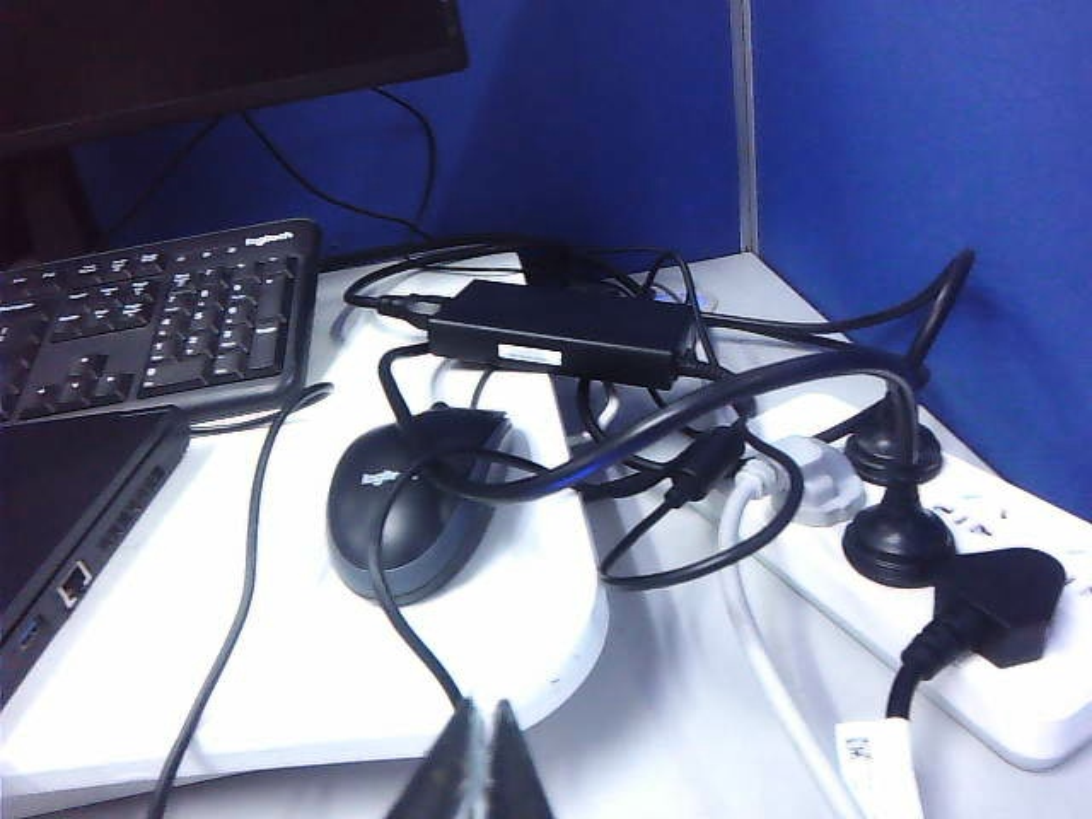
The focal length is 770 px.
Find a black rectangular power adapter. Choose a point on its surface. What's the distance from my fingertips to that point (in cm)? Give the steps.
Where the fingertips would meet: pixel (483, 709), depth ≈ 9.6 cm
Black rectangular power adapter: pixel (601, 336), depth ≈ 39.5 cm
Forward = object depth − fingertip depth = 39.5 − 9.6 = 29.9 cm
Right of the fingertips ≈ 3.2 cm
Down from the fingertips ≈ -7.3 cm
Distance = √(forward² + right² + down²) = √(29.9² + 3.2² + (-7.3)²) = 30.9 cm
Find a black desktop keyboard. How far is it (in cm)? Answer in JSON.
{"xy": [195, 323], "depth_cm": 44.1}
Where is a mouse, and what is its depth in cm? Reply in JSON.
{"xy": [434, 529], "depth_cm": 26.5}
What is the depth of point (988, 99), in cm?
33.3
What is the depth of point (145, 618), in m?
0.279
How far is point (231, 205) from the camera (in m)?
0.602
